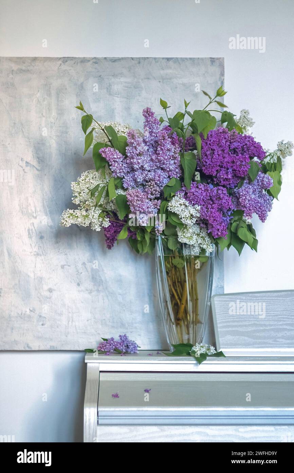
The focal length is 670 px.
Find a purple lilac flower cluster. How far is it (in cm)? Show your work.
Position in the image: (146, 163)
Edge pixels: (136, 212), (153, 112)
Apparent size = √((153 − 136)² + (212 − 112)²) = 101 px
Real size ≈ 23.7 cm
Distance from the camera = focal length × real size ÷ apparent size = 670 × 23.7 ÷ 101 = 157.2 cm
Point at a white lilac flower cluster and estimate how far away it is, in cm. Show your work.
Position in the image: (89, 202)
Edge pixels: (81, 226), (100, 169)
Apparent size = √((100 − 81)² + (226 − 169)²) = 60 px
Real size ≈ 14.6 cm
Distance from the camera = focal length × real size ÷ apparent size = 670 × 14.6 ÷ 60 = 163.0 cm
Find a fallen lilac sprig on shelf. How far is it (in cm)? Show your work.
Position in the image: (195, 351)
Edge pixels: (163, 352), (225, 355)
Apparent size = √((225 − 163)² + (355 − 352)²) = 62 px
Real size ≈ 15.3 cm
Distance from the camera = focal length × real size ÷ apparent size = 670 × 15.3 ÷ 62 = 165.3 cm
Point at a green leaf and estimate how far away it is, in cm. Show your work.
Position in the image: (188, 167)
Edge pixels: (187, 189), (189, 151)
Apparent size = √((189 − 187)² + (189 − 151)²) = 38 px
Real size ≈ 8.8 cm
Distance from the camera = focal length × real size ÷ apparent size = 670 × 8.8 ÷ 38 = 155.2 cm
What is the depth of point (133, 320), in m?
1.81
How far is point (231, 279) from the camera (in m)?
1.84
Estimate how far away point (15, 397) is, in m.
1.82
